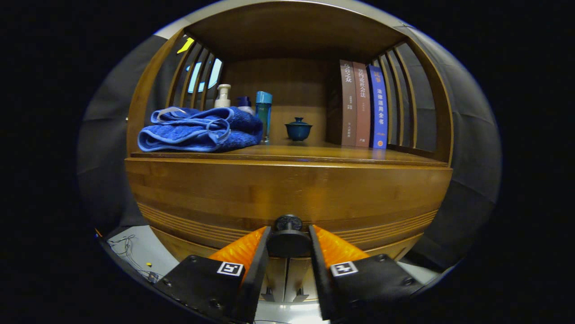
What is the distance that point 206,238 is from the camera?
14.0 centimetres

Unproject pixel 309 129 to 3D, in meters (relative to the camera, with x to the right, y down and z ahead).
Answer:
(0.047, -0.113, 0.362)

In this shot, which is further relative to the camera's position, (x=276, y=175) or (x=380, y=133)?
(x=380, y=133)

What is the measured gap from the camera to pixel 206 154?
0.436ft

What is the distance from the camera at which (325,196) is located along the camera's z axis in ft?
0.445

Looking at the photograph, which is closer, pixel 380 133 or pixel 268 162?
pixel 268 162

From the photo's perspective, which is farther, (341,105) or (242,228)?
(341,105)

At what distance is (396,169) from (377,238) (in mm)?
103

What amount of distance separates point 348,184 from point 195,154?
161mm

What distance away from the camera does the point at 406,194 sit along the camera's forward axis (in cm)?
13.7

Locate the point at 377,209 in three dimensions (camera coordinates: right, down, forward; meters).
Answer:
(0.099, 0.054, 0.140)

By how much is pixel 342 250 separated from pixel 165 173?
19.8 cm

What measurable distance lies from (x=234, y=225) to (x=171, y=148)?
13.6 cm

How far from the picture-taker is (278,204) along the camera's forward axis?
0.136 metres

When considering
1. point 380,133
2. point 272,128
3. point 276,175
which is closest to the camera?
point 276,175

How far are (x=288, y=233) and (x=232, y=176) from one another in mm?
76

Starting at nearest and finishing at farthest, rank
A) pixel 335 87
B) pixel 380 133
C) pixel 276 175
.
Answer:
pixel 276 175, pixel 380 133, pixel 335 87

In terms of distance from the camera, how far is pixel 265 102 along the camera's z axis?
1.023ft

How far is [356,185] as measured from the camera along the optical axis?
13.3 cm

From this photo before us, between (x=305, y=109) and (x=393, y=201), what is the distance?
41.6 cm

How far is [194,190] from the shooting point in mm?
131

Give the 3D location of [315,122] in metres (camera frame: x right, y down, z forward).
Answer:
(0.082, -0.175, 0.463)

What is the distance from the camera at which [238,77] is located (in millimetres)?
405
